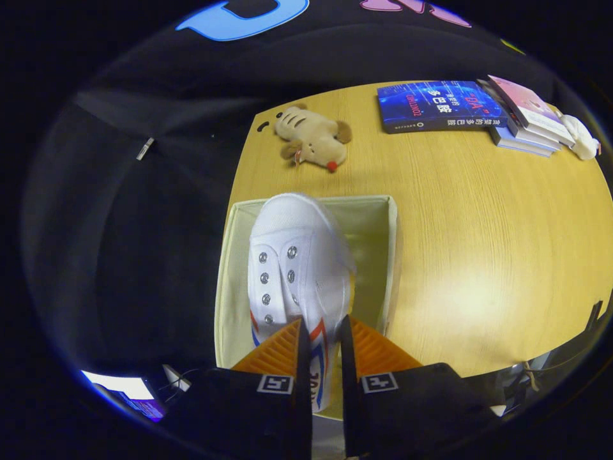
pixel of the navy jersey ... navy jersey not visible
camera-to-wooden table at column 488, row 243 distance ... 0.24 metres
